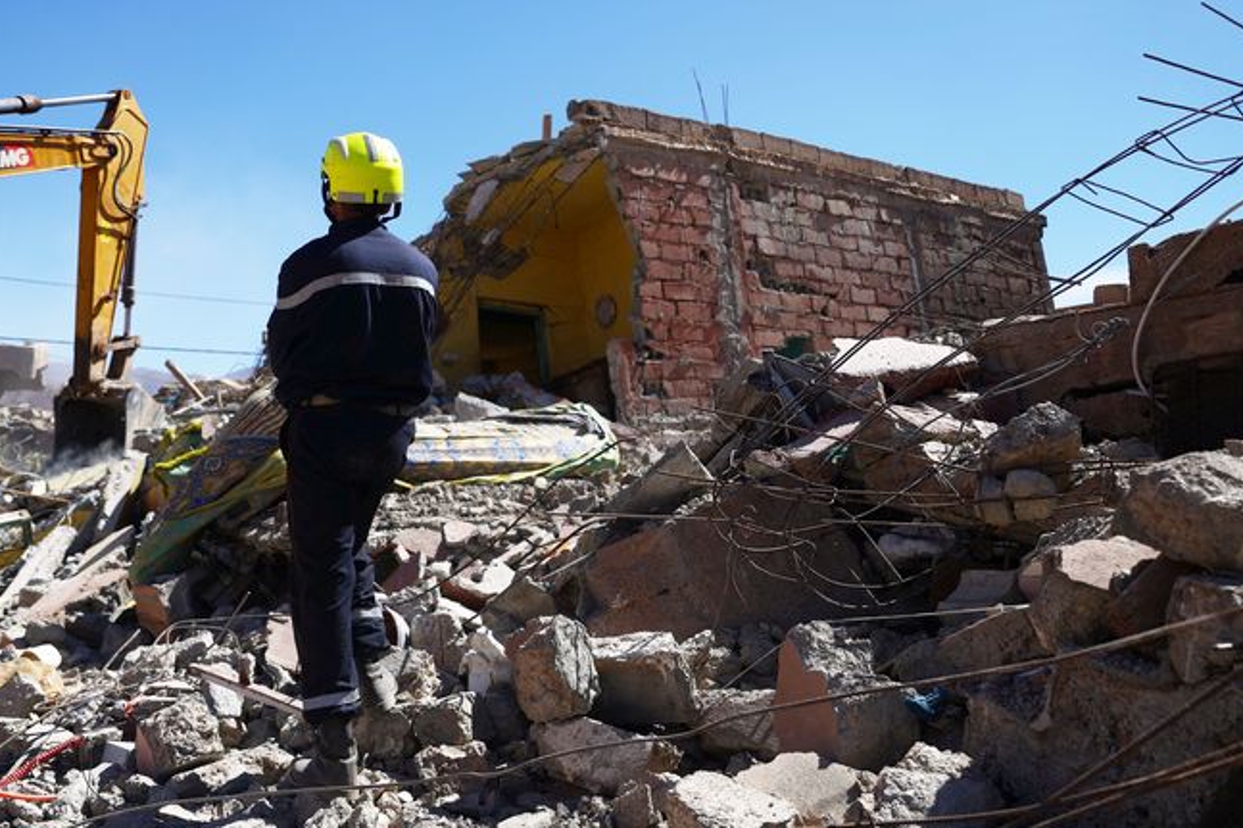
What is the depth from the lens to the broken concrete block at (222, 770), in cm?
295.9
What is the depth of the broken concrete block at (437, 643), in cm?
354.1
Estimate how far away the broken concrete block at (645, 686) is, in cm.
284.2
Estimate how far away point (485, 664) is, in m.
3.154
